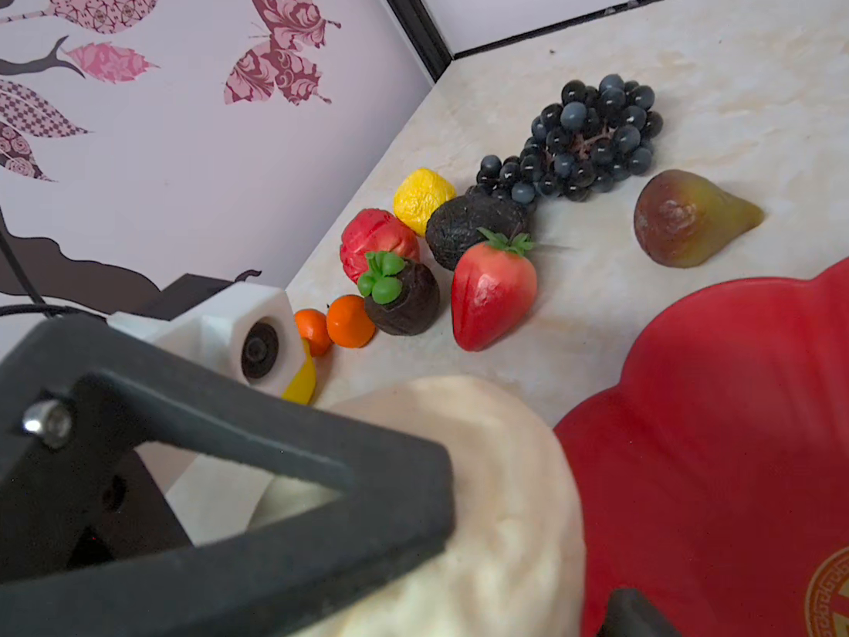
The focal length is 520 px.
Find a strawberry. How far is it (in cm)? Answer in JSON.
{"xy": [494, 286], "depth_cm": 34.9}
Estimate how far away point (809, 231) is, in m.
0.286
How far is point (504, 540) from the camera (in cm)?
7.4
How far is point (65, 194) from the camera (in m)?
0.529
